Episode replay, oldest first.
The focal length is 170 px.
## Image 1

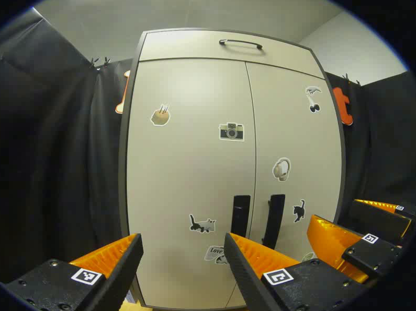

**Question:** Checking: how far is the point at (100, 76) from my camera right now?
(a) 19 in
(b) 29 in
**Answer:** (b)

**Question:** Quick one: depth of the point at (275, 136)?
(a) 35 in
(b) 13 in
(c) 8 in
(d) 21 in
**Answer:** (b)

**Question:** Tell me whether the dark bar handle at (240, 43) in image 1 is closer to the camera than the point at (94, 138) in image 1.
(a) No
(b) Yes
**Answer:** (b)

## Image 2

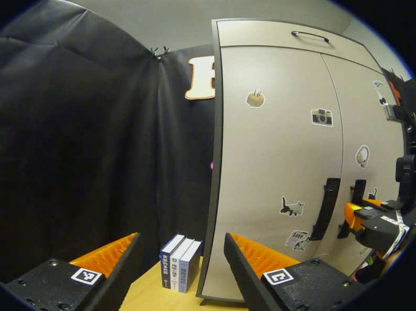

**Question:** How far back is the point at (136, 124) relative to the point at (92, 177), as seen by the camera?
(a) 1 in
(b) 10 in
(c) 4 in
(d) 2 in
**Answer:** (b)

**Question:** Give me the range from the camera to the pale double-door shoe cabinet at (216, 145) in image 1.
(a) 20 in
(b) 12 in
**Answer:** (b)

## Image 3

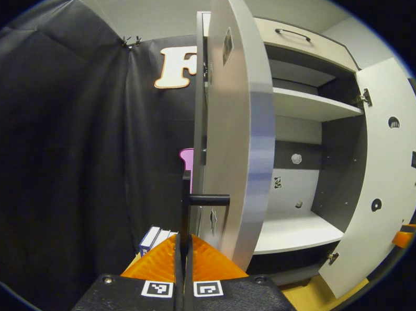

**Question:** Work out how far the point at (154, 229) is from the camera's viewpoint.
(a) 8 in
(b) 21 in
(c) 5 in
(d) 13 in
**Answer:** (b)

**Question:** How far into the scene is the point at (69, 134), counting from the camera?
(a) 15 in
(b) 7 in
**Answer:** (a)

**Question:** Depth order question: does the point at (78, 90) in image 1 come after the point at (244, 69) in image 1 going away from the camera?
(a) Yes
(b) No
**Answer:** (a)

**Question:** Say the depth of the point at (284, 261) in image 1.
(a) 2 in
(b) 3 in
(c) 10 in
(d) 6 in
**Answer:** (b)

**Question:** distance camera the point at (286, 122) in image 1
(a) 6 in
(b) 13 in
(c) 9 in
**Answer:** (b)

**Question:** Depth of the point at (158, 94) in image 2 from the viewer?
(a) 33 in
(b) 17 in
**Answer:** (a)

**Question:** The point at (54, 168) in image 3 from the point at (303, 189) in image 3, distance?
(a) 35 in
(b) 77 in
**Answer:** (a)

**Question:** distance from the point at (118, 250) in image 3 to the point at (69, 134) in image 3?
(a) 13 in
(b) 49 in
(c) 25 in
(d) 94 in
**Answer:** (c)

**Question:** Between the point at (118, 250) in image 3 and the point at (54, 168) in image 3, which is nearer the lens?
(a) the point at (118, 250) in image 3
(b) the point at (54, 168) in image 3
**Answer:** (b)

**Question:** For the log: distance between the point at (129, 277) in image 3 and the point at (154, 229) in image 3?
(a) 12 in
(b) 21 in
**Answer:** (b)

